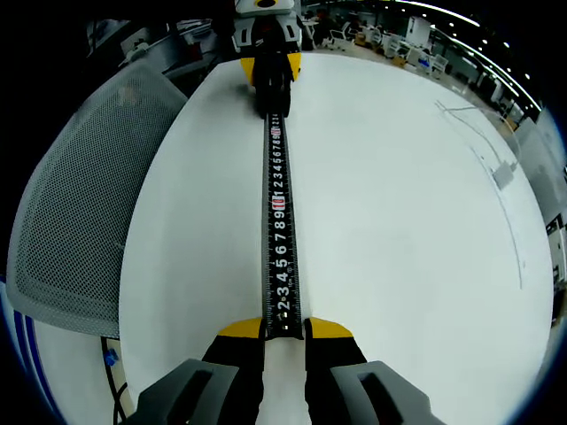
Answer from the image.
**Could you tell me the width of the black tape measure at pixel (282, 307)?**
Something like 2.4 cm.

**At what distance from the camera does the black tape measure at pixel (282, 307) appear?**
11.6 cm or so.

